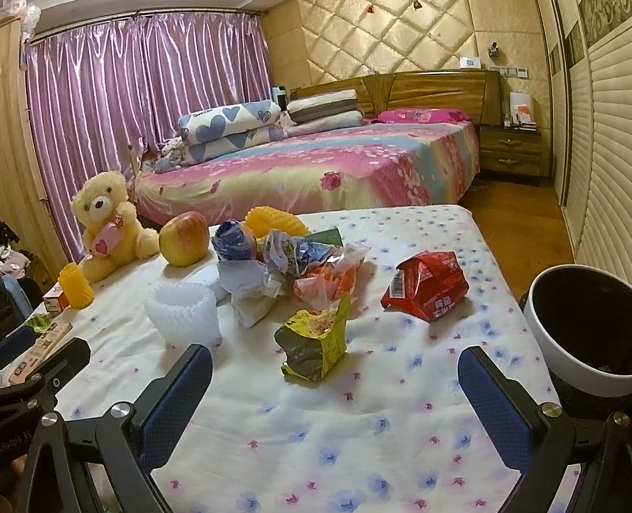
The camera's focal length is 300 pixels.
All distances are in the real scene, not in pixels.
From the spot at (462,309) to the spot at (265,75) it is 3636 millimetres.
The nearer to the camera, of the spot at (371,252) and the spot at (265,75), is the spot at (371,252).
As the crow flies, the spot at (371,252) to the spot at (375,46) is 2813 millimetres.
